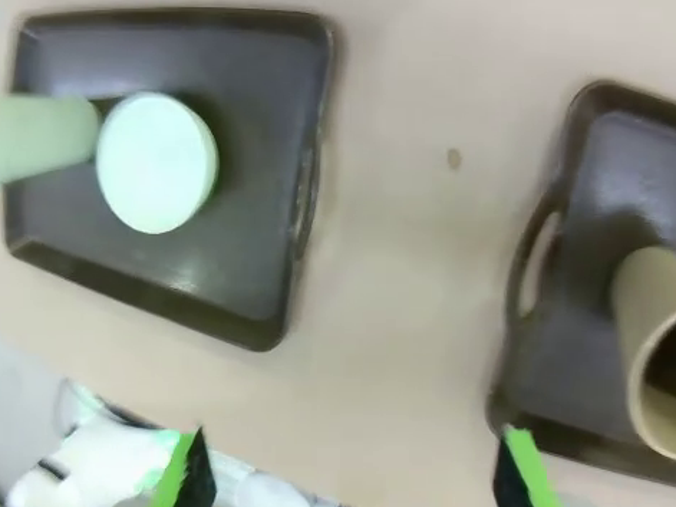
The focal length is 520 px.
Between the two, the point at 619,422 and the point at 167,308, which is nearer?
the point at 619,422

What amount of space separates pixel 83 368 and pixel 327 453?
32.4cm

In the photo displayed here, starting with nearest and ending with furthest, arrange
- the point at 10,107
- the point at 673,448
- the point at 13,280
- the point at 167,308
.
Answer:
the point at 673,448
the point at 10,107
the point at 167,308
the point at 13,280

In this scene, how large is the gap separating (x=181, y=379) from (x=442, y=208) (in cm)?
32.5

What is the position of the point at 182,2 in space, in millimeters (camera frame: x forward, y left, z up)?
(424, 140, 230)

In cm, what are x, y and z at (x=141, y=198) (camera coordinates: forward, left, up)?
(41.5, 16.4, 4.7)

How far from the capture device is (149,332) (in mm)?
524

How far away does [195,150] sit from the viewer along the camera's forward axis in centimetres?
38.8

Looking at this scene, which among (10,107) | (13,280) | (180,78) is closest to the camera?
(10,107)

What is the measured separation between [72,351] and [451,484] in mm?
466

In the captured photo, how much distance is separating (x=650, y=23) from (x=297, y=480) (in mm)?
526

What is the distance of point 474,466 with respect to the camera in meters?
0.43

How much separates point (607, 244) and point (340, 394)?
0.26 metres

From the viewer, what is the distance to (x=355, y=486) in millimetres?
482

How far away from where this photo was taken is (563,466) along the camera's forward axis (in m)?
0.40

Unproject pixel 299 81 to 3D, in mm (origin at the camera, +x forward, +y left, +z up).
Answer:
(403, 31, 138)

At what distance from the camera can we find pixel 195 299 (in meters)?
0.49

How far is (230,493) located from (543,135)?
685mm

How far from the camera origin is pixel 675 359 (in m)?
0.33

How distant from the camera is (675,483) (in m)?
0.34

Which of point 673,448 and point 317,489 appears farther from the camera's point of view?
point 317,489

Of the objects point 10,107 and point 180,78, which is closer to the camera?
point 10,107

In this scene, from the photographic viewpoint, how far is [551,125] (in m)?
0.35
